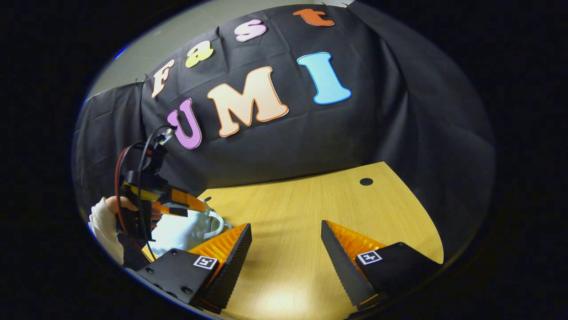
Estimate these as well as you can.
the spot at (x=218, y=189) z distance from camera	84.0 centimetres.
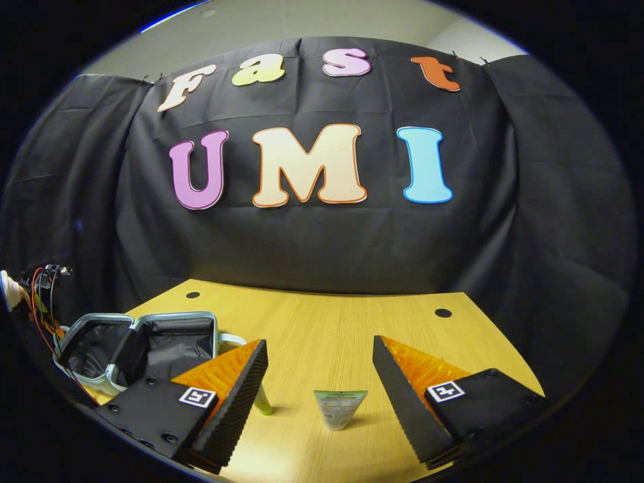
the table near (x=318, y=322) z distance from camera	56.2 centimetres.
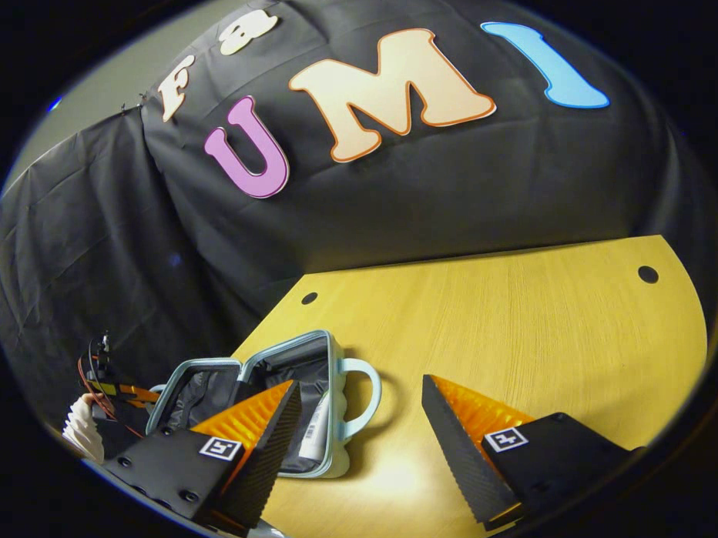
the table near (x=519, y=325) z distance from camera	35.5 centimetres.
